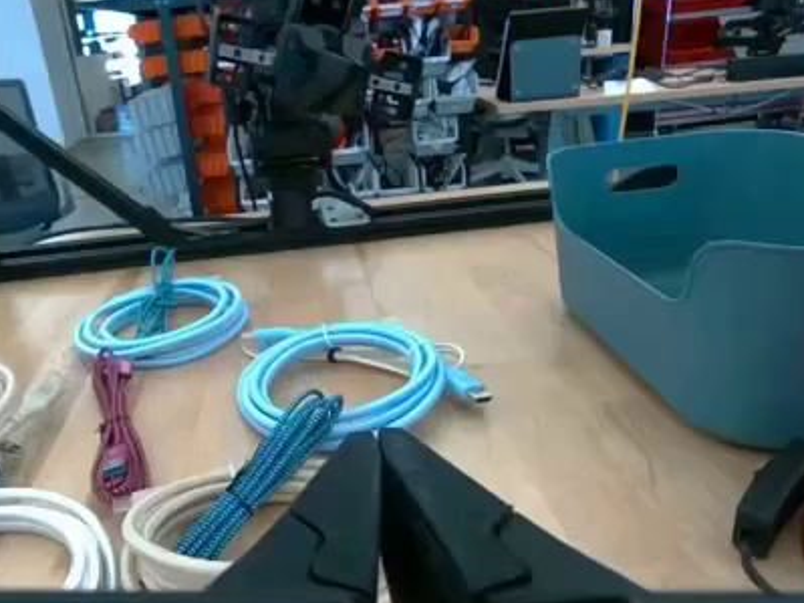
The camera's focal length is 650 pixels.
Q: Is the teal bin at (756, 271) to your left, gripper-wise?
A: no
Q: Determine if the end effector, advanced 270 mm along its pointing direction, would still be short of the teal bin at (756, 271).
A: no
